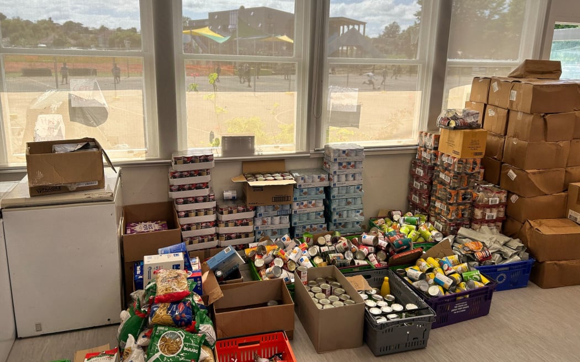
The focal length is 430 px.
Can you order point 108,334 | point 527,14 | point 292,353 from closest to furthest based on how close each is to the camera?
point 292,353 < point 108,334 < point 527,14

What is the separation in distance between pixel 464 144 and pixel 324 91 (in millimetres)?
1348

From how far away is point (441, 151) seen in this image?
403cm

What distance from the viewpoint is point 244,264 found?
11.9 ft

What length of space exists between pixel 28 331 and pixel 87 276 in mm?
514

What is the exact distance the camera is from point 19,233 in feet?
8.66

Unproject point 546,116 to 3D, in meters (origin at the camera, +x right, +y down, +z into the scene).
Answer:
(2.18, -0.55, 3.70)

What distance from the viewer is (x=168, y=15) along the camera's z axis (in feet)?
11.5

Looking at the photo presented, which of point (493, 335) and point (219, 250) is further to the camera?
point (219, 250)

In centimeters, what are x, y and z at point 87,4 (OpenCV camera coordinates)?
(-157, -137, 337)

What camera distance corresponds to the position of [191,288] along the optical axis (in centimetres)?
245

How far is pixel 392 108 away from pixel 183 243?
8.42 ft

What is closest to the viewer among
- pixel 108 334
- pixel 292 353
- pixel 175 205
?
pixel 292 353

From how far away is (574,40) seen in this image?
15.9 ft

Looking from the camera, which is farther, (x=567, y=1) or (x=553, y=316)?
(x=567, y=1)

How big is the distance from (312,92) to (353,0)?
0.93 m

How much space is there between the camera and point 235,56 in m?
3.82

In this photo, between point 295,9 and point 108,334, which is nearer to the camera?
point 108,334

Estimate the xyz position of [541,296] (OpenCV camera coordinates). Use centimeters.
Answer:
(203, 93, 350)

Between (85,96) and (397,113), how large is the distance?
2.91m

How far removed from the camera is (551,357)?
2748 mm

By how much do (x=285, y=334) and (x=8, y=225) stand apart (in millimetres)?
1789

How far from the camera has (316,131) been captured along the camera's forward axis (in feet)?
13.7
